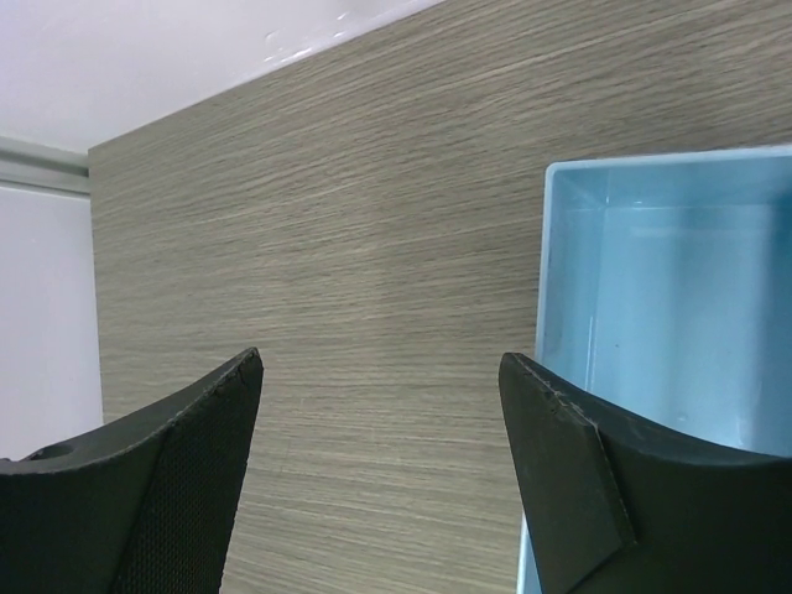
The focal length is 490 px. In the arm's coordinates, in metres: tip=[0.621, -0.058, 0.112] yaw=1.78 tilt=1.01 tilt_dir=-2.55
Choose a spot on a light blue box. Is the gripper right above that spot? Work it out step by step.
Light blue box: pixel (666, 285)
Going straight down, the gripper lands at: (484, 344)
Offset right in the picture ≈ 0.074 m
Offset up in the picture ≈ 0.025 m
Picture right, in the arm's axes = (cos(yaw), sin(yaw)) = (cos(1.78), sin(1.78)) = (-0.208, 0.978)
Picture up, in the arm's axes = (-sin(yaw), cos(yaw)) = (-0.978, -0.208)
Move = offset right × picture right + offset up × picture up = 0.074 × (-0.208, 0.978) + 0.025 × (-0.978, -0.208) = (-0.040, 0.067) m
Goal = tip + move = (0.621, -0.058) + (-0.040, 0.067) = (0.581, 0.009) m
Length of the move = √((-0.040)² + 0.067²) = 0.078 m
Lined up (within 0.02 m)? 0.078 ≥ 0.02, so no
